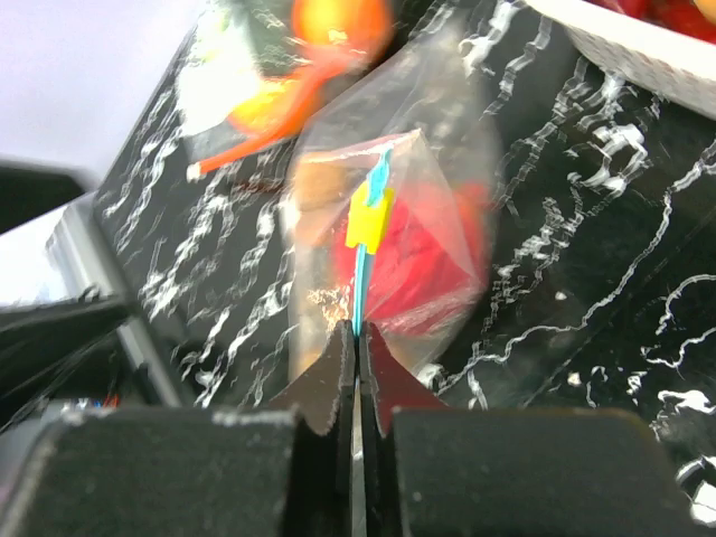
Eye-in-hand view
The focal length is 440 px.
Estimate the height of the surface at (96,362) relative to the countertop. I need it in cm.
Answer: 3.8 centimetres
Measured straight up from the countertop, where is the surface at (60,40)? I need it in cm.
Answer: 10.2 centimetres
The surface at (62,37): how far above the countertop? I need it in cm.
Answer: 10.1 centimetres
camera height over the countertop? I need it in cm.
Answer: 28.3 centimetres
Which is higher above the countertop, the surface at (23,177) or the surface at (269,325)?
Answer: The surface at (23,177)
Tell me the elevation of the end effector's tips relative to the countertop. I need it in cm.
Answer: 15.7 centimetres
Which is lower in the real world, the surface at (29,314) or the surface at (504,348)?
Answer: The surface at (504,348)
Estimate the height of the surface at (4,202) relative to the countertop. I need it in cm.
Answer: 21.0 centimetres
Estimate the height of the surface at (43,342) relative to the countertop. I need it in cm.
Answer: 20.6 centimetres
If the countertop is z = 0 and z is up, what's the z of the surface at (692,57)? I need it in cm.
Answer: 8.6 centimetres
